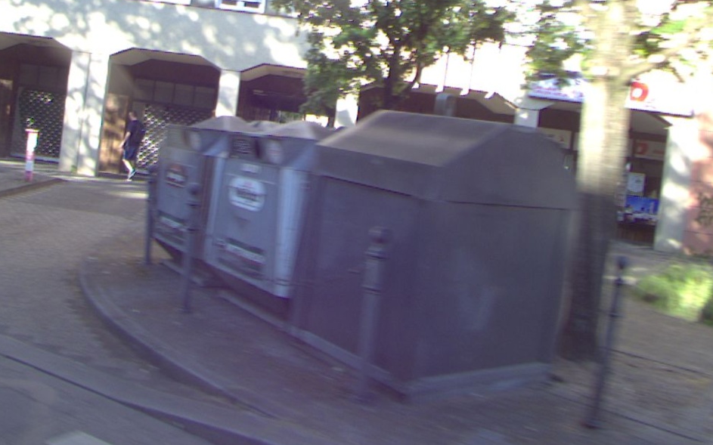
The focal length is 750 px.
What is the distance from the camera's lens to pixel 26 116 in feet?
79.1

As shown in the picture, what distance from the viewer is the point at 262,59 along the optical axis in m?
19.1

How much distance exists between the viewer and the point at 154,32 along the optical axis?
1891 centimetres

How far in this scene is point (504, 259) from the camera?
5.25 metres

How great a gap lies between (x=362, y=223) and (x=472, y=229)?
28.4 inches

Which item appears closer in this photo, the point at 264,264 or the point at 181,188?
the point at 264,264

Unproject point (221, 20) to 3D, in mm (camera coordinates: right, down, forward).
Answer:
(-3547, -5120, 18993)

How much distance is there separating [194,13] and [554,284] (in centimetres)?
1554

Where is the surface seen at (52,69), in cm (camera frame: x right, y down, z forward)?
(-928, -447, 2153)

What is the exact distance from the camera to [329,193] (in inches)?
211

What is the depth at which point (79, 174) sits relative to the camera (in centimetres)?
1914

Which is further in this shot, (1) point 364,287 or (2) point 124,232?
(2) point 124,232

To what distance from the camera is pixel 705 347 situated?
8504 millimetres

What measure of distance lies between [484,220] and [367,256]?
0.78 m

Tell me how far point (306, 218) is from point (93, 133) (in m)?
15.2

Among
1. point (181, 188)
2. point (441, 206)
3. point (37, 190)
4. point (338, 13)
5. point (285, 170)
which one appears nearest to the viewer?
point (441, 206)

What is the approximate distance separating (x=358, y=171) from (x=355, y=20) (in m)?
8.85

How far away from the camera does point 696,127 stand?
65.3 feet

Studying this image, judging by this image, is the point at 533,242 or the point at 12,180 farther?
the point at 12,180

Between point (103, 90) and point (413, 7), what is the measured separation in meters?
9.82

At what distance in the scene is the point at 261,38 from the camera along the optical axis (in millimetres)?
19081

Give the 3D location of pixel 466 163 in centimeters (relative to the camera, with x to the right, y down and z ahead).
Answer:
(68, -37, 484)

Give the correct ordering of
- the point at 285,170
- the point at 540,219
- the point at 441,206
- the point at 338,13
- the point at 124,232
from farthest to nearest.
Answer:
the point at 338,13
the point at 124,232
the point at 285,170
the point at 540,219
the point at 441,206
